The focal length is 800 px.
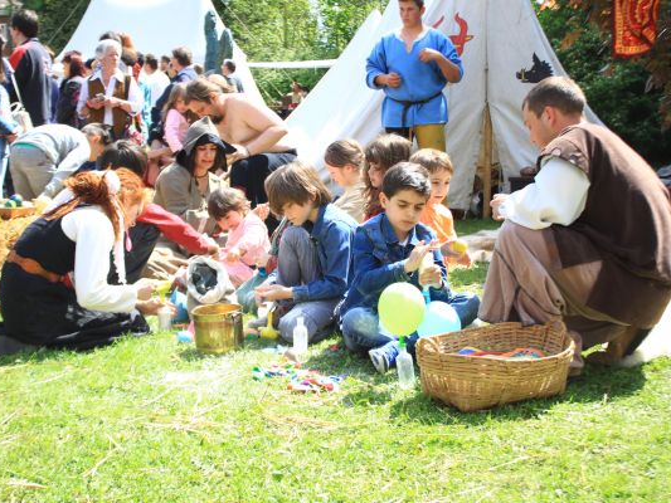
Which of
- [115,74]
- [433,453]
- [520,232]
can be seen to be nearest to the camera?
[433,453]

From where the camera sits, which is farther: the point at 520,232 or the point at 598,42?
the point at 598,42

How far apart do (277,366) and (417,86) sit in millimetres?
4054

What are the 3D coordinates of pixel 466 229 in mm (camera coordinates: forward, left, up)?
(8600, -1398, 235)

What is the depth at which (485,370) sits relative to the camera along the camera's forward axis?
321cm

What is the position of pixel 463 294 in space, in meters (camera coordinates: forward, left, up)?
(4.52, -0.72, -0.24)

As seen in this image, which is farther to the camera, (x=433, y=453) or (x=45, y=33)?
(x=45, y=33)

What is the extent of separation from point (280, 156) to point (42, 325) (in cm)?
302

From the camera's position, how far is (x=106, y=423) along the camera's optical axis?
3378 millimetres

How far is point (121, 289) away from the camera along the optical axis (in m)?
4.50

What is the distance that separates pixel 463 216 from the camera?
31.4 ft

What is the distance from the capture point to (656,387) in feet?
11.6

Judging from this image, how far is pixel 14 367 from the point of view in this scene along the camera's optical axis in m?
4.24

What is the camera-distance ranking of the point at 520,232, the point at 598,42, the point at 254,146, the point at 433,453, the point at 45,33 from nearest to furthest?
1. the point at 433,453
2. the point at 520,232
3. the point at 254,146
4. the point at 598,42
5. the point at 45,33

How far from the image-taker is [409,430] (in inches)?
125

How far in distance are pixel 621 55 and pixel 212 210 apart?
423 centimetres

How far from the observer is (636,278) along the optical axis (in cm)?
354

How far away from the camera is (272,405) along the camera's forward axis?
355cm

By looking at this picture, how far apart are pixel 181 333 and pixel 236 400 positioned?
120 centimetres

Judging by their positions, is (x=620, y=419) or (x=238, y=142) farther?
(x=238, y=142)

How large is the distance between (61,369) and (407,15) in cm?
467

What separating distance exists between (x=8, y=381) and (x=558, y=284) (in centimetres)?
271

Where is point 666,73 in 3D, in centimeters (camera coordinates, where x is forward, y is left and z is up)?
(781, -320, 172)
